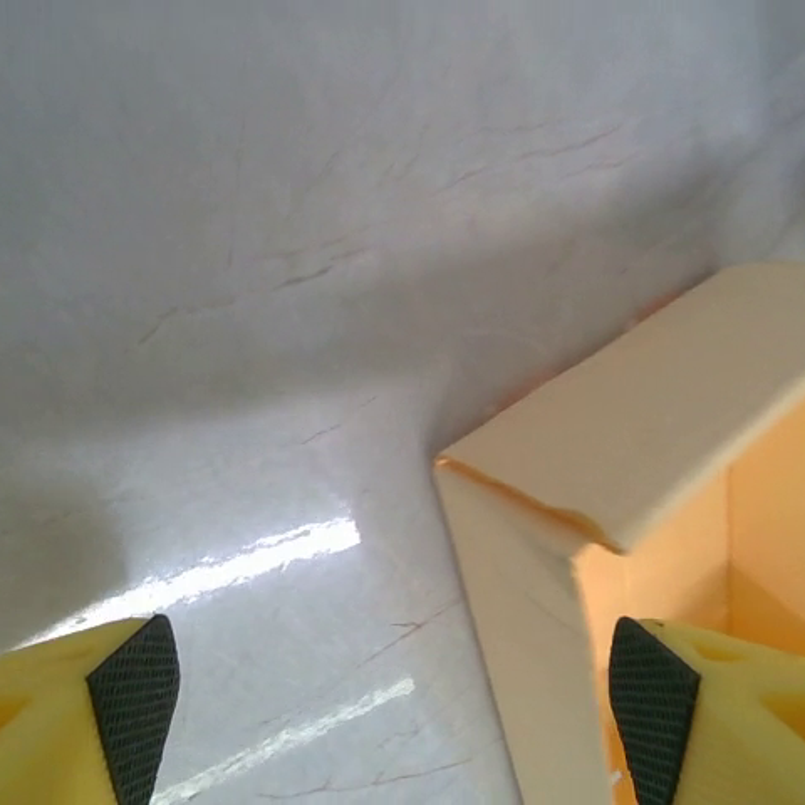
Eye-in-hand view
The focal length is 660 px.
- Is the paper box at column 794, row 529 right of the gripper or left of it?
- Right
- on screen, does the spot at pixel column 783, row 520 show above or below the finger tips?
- Above
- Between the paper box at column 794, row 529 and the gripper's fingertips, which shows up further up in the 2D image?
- The paper box at column 794, row 529
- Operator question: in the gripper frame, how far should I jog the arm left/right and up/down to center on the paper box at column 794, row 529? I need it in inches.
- Right: 4.6 inches, down: 1.7 inches
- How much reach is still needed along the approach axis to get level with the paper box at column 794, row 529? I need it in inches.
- Roughly 3.4 inches
